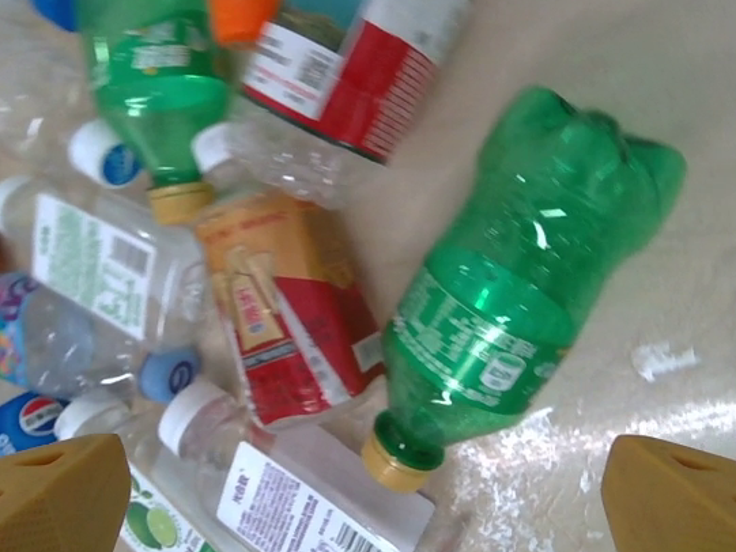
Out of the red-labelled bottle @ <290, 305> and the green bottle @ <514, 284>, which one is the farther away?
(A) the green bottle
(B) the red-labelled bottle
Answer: B
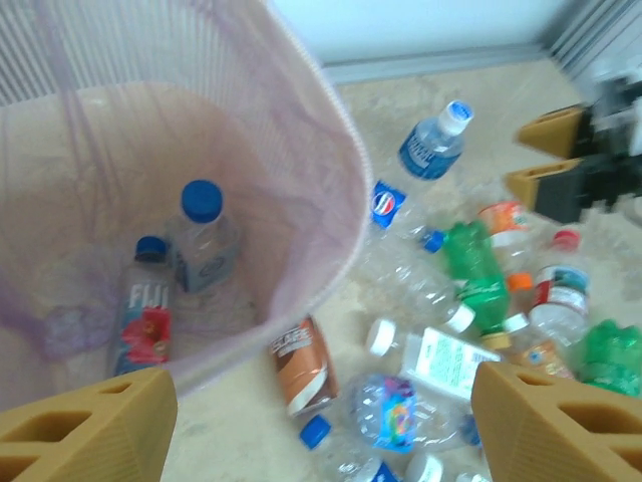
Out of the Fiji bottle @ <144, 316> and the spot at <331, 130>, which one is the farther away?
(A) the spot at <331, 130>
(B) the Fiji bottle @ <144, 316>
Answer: B
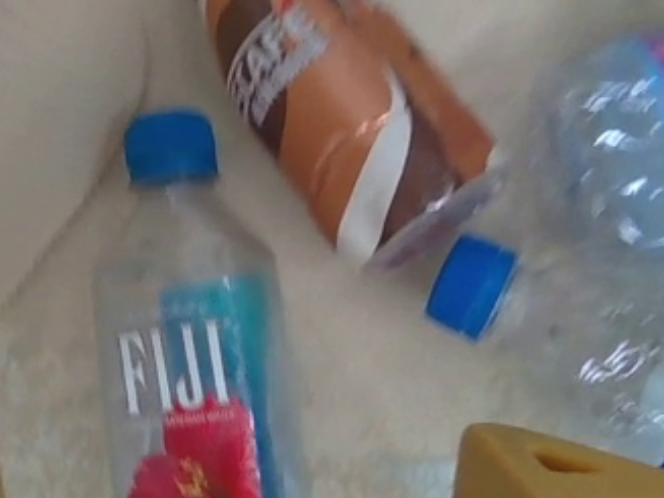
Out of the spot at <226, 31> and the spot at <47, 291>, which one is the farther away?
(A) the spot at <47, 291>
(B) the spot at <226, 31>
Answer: A
